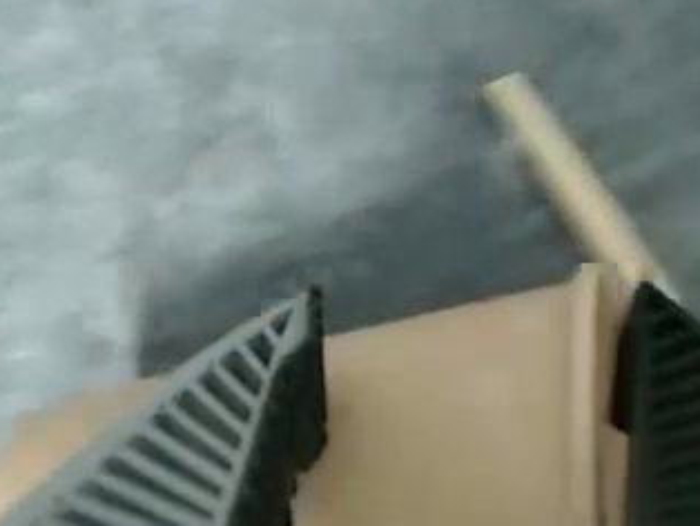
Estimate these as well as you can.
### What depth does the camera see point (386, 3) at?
16.6cm

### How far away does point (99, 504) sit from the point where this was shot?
9.4cm

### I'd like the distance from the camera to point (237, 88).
17.1cm

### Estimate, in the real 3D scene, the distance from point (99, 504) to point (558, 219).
9.7cm

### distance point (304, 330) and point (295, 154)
5.7cm

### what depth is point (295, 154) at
17.1cm

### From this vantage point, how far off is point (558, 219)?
16.8cm

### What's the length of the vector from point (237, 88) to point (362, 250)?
3.5cm

